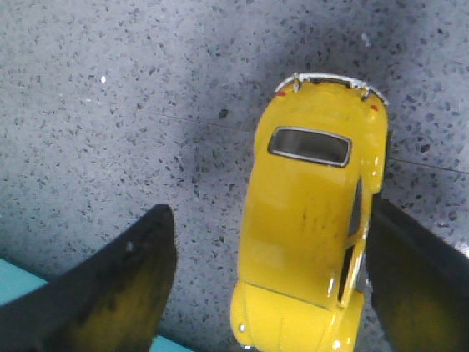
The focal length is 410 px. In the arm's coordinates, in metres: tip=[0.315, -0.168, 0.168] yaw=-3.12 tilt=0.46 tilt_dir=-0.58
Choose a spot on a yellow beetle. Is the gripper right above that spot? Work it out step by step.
Yellow beetle: at (310, 218)
Spot straight below the gripper: (276, 242)
Gap right in the picture ≈ 0.009 m
Gap up in the picture ≈ 0.009 m
Picture right, in the arm's axes = (cos(yaw), sin(yaw)) = (cos(-3.12), sin(-3.12)) = (-1.000, -0.022)
Picture up, in the arm's axes = (-sin(yaw), cos(yaw)) = (0.022, -1.000)
Move = gap right * picture right + gap up * picture up = 0.009 * (-1.000, -0.022) + 0.009 * (0.022, -1.000) = (-0.009, -0.009) m
New position = tip + move = (0.315, -0.168) + (-0.009, -0.009) = (0.306, -0.177) m
Length of the move = sqrt((-0.009)^2 + (-0.009)^2) = 0.013 m
Lined up (within 0.02 m)? 0.013 < 0.02, so yes
